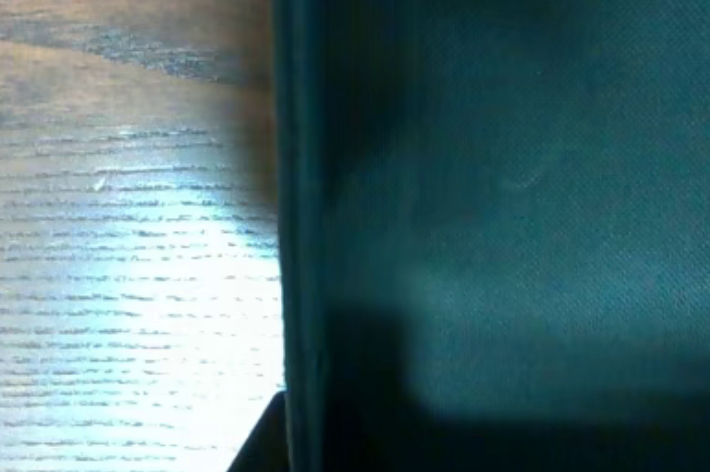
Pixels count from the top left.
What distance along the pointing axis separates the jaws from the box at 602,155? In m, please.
~0.041 m.
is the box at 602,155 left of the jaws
No.
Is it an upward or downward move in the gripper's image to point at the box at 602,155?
Up.
